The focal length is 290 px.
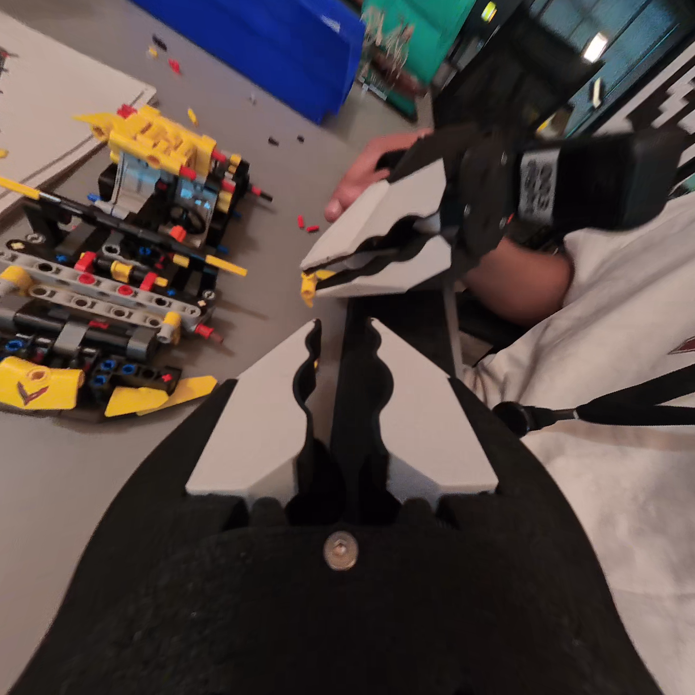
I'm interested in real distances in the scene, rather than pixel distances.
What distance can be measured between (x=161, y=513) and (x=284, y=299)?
7.51 inches

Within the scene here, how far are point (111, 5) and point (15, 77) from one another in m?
0.224

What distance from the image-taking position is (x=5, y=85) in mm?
208

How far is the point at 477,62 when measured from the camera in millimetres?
1092

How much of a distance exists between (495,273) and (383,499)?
317 millimetres

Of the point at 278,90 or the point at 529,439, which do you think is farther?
the point at 278,90

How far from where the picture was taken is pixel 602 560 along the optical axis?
19.0 cm

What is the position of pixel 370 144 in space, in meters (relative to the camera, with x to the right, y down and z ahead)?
(0.016, -0.136, 0.196)

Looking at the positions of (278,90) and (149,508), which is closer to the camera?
(149,508)

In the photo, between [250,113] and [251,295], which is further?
[250,113]

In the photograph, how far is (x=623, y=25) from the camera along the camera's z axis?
4126 millimetres

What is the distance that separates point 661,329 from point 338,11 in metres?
0.642

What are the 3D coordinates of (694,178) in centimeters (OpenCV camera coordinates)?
(60.7, -29.5, 51.0)

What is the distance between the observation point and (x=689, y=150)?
476 millimetres

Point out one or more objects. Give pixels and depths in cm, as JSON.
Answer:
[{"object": "blue bin", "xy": [282, 49], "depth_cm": 37.1}]

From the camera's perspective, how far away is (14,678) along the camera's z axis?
0.095 m

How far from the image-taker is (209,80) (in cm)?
35.3

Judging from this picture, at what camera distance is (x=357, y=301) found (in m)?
0.253
